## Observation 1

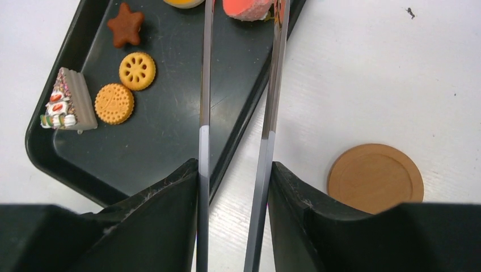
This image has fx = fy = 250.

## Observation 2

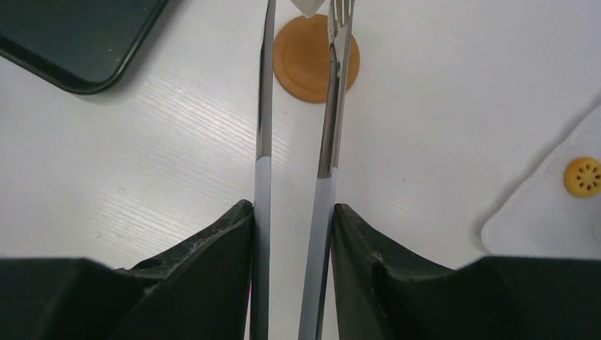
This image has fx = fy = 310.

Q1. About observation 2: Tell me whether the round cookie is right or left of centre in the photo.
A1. Right.

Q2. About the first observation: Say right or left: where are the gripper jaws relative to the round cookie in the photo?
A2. Right.

